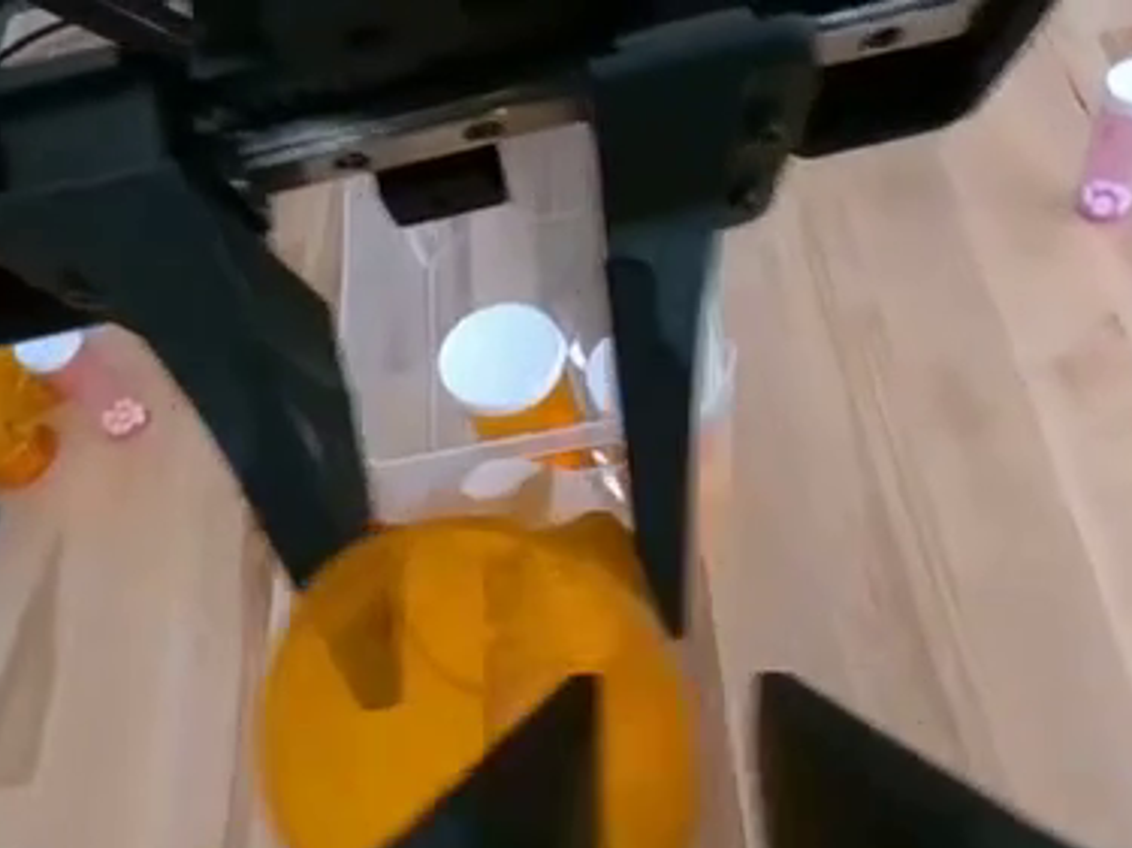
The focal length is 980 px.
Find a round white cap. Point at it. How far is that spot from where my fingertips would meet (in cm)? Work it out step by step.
Where the fingertips would meet: at (693, 708), depth ≈ 10.9 cm
Round white cap: at (502, 351), depth ≈ 34.7 cm
Forward = object depth − fingertip depth = 34.7 − 10.9 = 23.8 cm
Right of the fingertips ≈ -4.5 cm
Down from the fingertips ≈ -8.6 cm
Distance = √(forward² + right² + down²) = √(23.8² + (-4.5)² + (-8.6)²) = 25.7 cm
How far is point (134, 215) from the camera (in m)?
0.127
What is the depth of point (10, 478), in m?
0.447
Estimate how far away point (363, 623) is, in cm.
12.9
